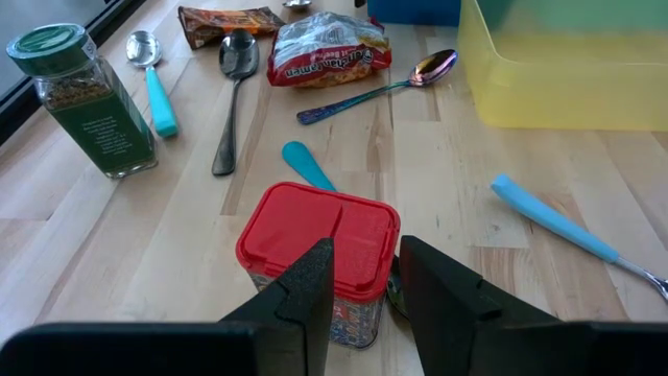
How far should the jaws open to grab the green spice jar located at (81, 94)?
I'd put it at 4.8cm.
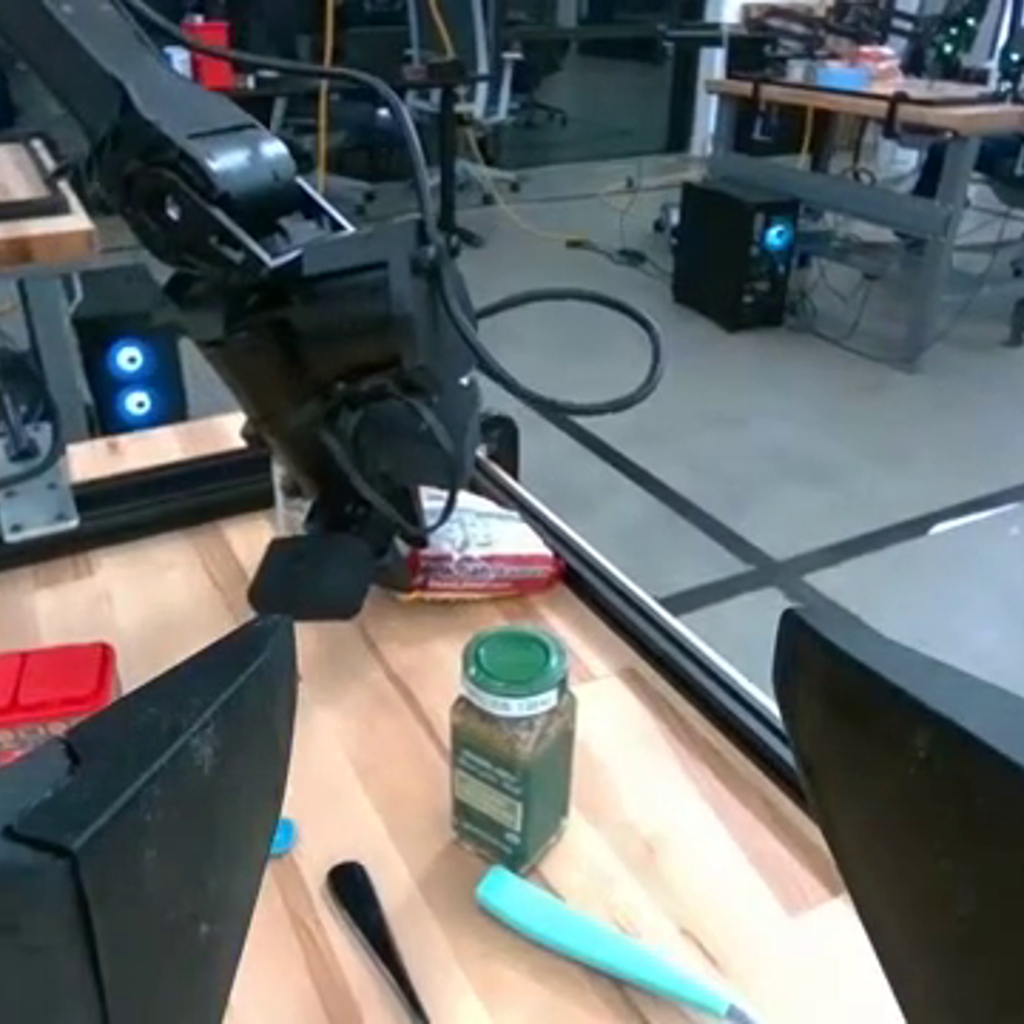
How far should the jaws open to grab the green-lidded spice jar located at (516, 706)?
I'd put it at 5.2cm.
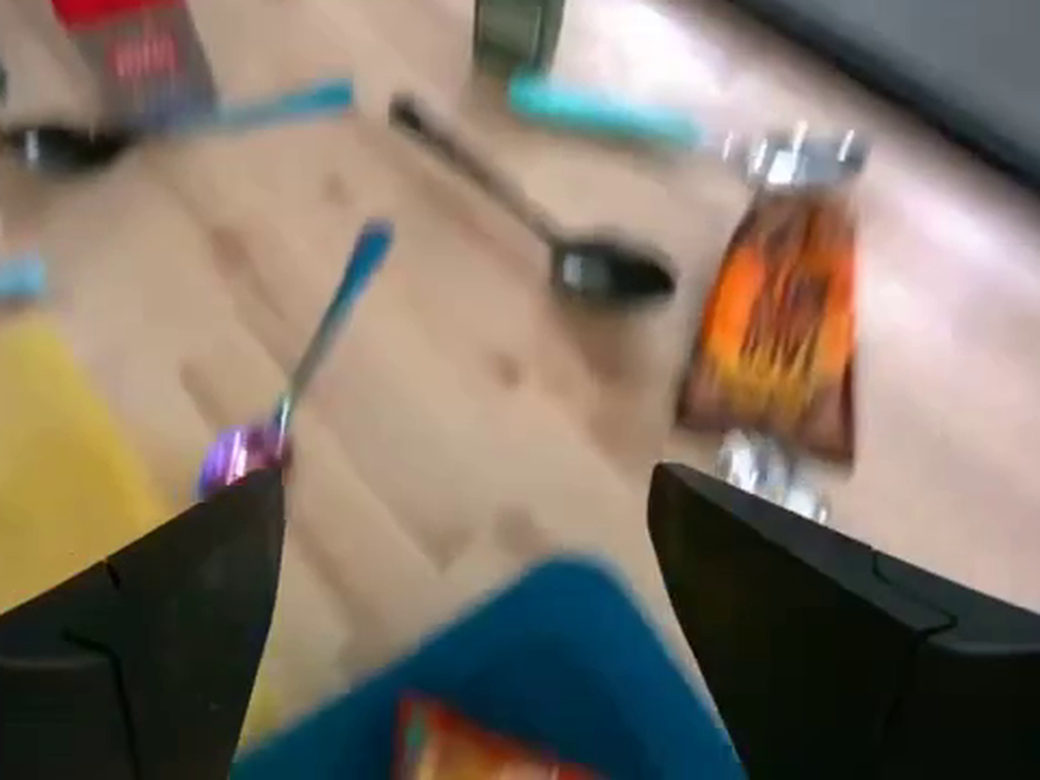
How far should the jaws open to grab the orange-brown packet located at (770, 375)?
I'd put it at 6.7cm.
